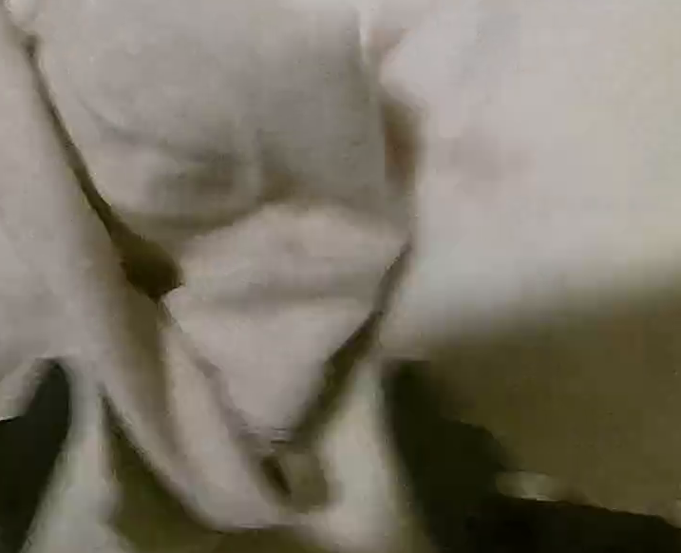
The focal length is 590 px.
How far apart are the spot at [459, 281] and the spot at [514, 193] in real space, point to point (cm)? Roughly 2.3 centimeters in a straight line.
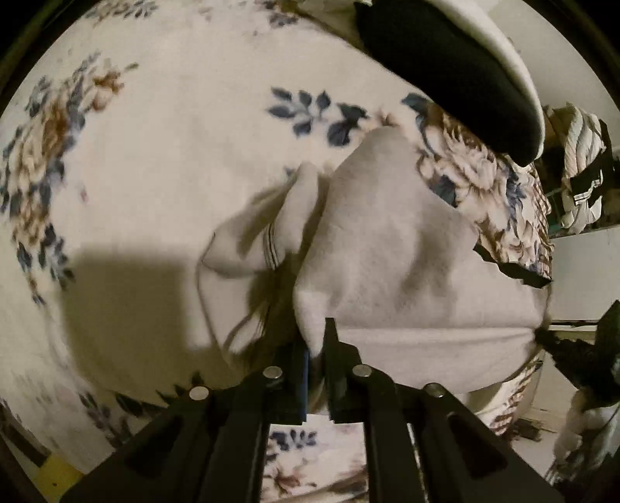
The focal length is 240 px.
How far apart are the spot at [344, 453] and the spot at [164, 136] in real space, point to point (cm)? Roughly 31.4 centimeters in a straight line.
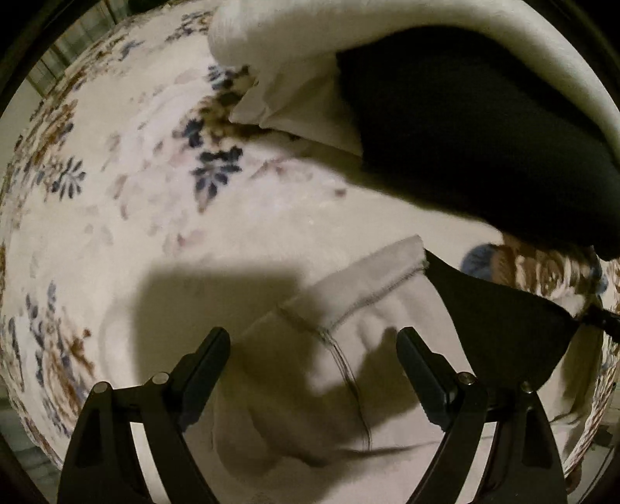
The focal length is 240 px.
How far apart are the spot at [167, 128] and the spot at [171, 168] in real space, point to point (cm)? Roughly 5.0 centimeters in a straight line.
